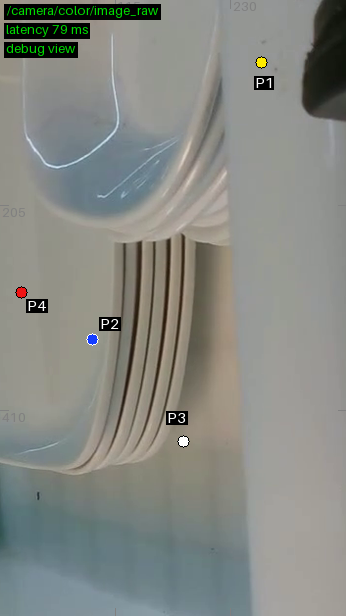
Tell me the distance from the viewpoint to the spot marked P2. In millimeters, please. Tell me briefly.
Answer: Maybe 394 millimeters.
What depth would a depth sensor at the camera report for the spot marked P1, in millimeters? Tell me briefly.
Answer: Close to 149 millimeters.
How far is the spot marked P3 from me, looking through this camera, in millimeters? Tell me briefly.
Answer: 417 millimeters or so.
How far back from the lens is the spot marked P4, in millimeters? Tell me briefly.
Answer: 456 millimeters or so.
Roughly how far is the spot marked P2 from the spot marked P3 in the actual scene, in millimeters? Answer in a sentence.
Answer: I'd say 69 millimeters.
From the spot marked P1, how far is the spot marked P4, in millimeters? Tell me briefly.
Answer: About 323 millimeters, straight-line.
